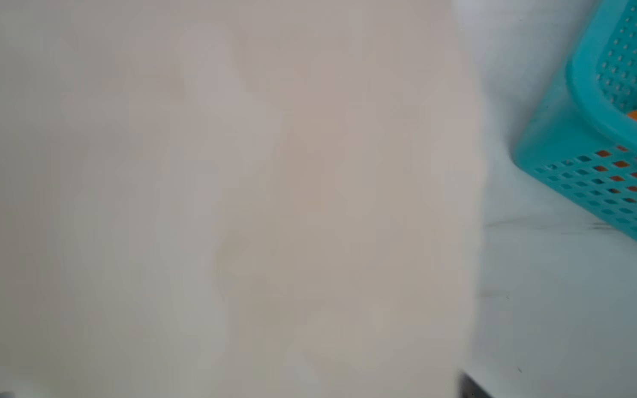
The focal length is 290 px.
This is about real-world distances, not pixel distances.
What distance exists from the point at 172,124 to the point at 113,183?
72mm

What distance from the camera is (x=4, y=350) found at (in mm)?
195

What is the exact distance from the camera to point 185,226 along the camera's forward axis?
0.763ft

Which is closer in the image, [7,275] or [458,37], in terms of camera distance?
[7,275]

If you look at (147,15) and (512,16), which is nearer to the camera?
(147,15)

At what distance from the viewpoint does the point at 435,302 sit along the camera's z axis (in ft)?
0.781

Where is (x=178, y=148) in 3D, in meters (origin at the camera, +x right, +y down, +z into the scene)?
(-0.130, -0.044, 0.251)

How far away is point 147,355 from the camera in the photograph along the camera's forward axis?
0.675 ft

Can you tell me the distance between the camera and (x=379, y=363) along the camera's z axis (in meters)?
0.222

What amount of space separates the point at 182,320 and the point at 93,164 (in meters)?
0.158

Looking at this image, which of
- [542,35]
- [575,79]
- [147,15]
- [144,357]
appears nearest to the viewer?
[575,79]

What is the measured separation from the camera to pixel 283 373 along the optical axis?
213 millimetres

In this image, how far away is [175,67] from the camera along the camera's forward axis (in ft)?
0.894

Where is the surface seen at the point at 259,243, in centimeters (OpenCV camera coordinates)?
(-5.0, 3.5, 23.4)

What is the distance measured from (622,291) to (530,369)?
0.095m

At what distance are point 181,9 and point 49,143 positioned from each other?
0.603 feet

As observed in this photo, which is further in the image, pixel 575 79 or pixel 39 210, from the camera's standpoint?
pixel 39 210

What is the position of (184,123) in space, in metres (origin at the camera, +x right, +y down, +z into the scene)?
(-0.127, -0.067, 0.258)

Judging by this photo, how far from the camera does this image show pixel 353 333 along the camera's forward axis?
0.739ft

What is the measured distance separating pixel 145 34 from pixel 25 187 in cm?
18.1

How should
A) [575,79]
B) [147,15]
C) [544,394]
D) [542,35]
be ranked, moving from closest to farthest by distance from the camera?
[575,79] < [544,394] < [147,15] < [542,35]

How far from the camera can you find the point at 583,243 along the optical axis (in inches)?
10.28

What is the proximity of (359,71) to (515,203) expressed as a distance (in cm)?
17.4
